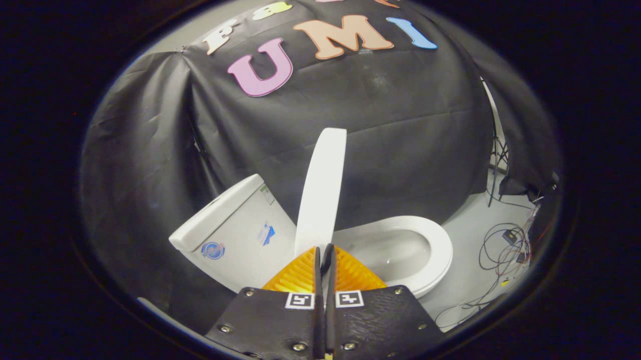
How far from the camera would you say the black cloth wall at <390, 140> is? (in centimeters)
61.0 cm
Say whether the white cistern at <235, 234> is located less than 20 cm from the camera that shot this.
Nope
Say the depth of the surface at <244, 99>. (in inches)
23.4 in
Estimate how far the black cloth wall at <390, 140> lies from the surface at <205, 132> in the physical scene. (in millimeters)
825 mm
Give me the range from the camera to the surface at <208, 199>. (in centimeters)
57.4 cm
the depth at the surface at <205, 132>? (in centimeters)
57.5 cm
